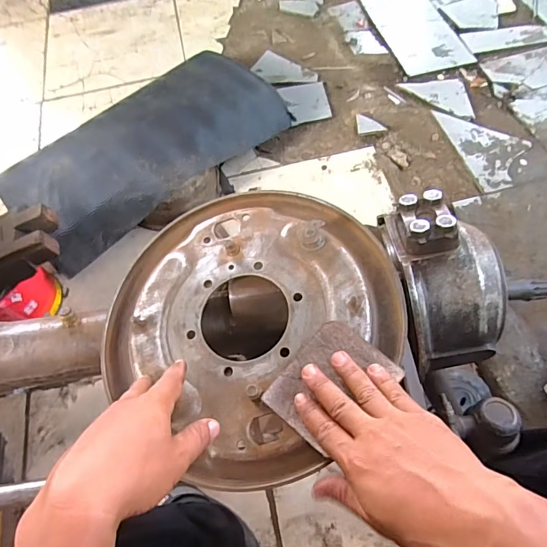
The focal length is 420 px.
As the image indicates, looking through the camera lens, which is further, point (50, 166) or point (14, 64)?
point (14, 64)

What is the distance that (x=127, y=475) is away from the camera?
0.26 metres

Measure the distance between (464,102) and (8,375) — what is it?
105.2 cm

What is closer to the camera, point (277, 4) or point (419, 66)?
point (419, 66)

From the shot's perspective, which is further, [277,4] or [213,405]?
[277,4]

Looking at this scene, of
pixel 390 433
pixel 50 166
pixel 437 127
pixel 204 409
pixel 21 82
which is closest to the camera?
pixel 390 433

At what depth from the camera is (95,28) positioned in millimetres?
1178

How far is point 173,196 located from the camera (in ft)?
2.73

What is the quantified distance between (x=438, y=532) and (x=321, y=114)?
3.065 ft

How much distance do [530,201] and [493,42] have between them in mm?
491

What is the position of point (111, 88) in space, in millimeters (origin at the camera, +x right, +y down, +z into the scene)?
(-420, -481, 1093)

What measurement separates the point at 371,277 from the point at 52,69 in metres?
1.12

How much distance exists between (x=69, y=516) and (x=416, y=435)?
220mm

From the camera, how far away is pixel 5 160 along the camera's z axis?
1.02 metres

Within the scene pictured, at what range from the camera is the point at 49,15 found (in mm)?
1208

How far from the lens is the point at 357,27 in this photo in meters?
1.15

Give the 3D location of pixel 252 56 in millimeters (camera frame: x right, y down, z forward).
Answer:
(-56, -575, 1114)

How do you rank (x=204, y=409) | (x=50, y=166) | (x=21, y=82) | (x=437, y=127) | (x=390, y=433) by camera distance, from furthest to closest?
1. (x=21, y=82)
2. (x=437, y=127)
3. (x=50, y=166)
4. (x=204, y=409)
5. (x=390, y=433)

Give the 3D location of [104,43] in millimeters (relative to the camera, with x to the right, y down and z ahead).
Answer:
(-463, -629, 1152)

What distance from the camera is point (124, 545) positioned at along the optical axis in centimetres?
41.8

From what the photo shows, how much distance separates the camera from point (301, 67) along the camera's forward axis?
1087 millimetres

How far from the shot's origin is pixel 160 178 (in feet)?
2.68

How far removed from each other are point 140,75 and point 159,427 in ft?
3.51
